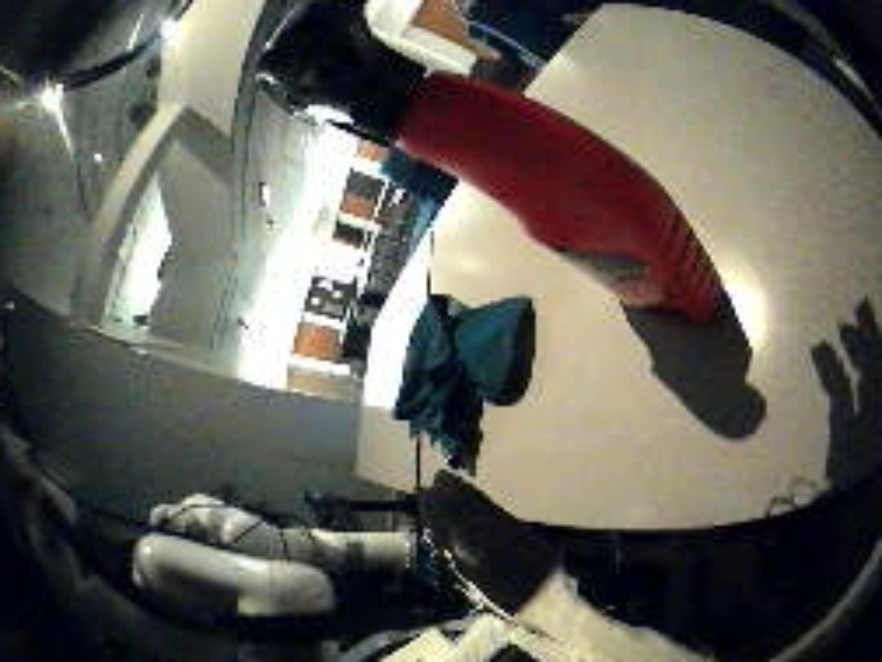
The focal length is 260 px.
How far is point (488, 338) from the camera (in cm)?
35.8
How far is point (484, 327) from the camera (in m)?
0.378
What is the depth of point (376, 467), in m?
0.857
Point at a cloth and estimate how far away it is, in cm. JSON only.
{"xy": [467, 359], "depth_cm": 39.8}
